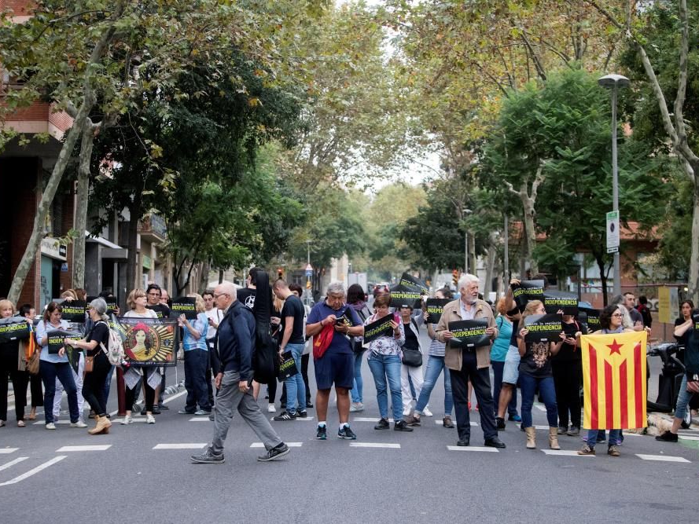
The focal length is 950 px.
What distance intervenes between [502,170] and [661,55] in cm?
659

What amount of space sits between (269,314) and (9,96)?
8.67 meters

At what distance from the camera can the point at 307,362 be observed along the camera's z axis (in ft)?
45.2

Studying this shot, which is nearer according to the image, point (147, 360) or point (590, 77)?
point (147, 360)

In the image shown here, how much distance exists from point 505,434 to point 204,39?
399 inches

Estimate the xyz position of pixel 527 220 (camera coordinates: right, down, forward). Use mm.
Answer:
(5288, -1235, 28245)

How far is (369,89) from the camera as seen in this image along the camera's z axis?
131 feet

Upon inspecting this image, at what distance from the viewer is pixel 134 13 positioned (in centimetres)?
1624

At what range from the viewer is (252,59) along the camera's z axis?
18918mm

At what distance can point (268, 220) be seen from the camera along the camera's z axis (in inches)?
1481

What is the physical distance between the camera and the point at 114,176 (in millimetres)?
25237

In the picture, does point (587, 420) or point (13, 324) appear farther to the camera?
point (13, 324)

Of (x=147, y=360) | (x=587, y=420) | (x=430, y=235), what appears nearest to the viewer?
(x=587, y=420)

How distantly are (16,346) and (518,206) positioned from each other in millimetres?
21657

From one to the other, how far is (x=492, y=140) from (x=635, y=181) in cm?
612

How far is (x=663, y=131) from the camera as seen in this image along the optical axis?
21.2 metres

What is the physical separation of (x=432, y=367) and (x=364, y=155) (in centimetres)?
3395

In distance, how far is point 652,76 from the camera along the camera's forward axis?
56.3ft

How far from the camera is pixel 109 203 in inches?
1026

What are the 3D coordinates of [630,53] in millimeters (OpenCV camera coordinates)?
(6383, -4725, 21623)

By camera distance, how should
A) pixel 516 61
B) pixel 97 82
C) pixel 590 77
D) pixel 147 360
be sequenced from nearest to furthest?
1. pixel 147 360
2. pixel 97 82
3. pixel 590 77
4. pixel 516 61

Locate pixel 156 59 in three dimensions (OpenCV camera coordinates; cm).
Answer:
(-367, -385, 1805)

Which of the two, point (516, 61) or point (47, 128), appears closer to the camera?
point (47, 128)
